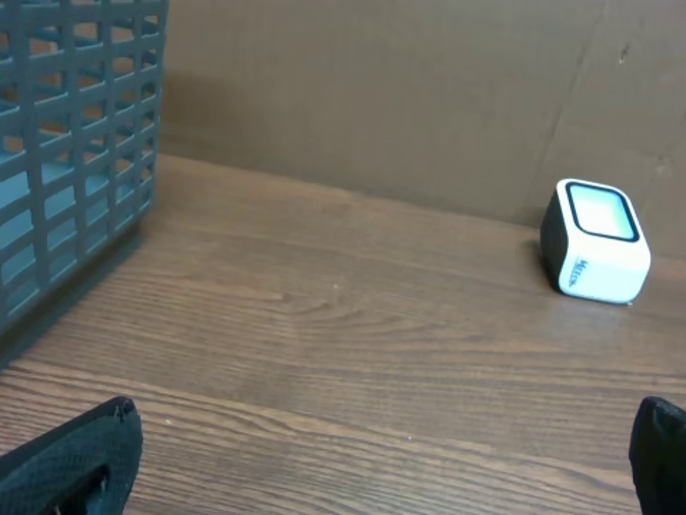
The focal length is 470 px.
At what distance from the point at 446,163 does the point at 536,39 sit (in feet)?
0.565

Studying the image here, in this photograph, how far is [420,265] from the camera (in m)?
0.477

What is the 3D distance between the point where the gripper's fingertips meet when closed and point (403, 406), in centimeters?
22.9

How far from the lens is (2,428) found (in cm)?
26.3

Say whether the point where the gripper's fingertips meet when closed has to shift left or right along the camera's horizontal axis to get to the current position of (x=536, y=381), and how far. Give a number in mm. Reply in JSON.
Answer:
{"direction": "right", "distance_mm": 144}

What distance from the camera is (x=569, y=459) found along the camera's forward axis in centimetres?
29.0

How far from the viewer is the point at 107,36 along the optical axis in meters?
0.288

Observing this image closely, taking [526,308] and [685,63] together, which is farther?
[685,63]

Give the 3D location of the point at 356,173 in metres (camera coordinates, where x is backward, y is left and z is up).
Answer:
(-0.613, -0.019, 0.110)

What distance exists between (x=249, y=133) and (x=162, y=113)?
0.115 metres

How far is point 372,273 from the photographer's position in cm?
44.8

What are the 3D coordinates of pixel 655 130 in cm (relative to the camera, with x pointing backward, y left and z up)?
(-52.5, -37.4, 15.2)

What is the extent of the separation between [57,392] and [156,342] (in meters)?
0.064

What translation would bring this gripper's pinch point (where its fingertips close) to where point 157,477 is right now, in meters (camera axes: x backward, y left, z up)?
(-0.155, 0.103, -0.081)

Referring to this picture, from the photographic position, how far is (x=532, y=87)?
527 millimetres

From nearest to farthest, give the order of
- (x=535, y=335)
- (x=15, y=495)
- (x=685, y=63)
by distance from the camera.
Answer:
(x=15, y=495) → (x=535, y=335) → (x=685, y=63)

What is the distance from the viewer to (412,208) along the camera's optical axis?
59.7 cm

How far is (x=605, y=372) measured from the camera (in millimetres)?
368

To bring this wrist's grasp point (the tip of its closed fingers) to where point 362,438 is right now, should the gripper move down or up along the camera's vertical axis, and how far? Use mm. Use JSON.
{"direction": "down", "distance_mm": 78}

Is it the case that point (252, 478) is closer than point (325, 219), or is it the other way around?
point (252, 478)

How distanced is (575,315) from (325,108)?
1.231 ft

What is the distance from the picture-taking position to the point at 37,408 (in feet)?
0.904

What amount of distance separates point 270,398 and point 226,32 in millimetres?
447

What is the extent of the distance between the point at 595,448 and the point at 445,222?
32.6 centimetres

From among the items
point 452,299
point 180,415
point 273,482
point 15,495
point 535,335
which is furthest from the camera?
point 452,299

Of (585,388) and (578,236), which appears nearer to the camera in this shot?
(585,388)

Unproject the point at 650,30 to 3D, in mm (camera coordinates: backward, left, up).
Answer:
(-479, -337, 248)
